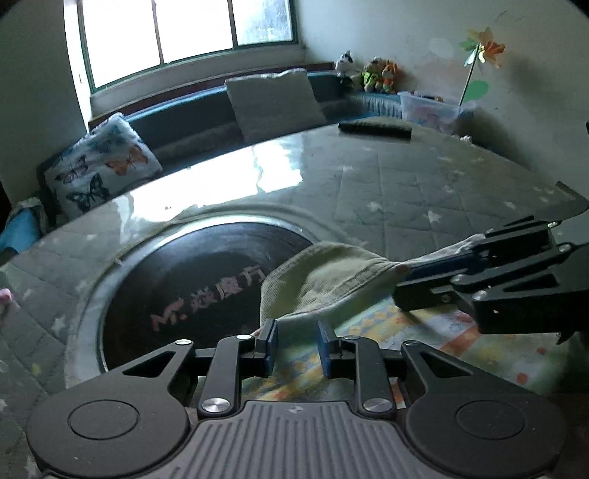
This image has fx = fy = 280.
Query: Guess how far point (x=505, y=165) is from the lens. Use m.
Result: Roughly 0.41 metres
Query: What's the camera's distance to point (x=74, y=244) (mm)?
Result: Roughly 333 millimetres
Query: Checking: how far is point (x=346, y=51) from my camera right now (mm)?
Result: Roughly 1942 millimetres
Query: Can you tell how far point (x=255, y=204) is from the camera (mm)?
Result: Roughly 346 millimetres
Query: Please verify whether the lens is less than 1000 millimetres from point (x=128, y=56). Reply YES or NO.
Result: NO
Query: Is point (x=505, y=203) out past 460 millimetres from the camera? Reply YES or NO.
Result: NO
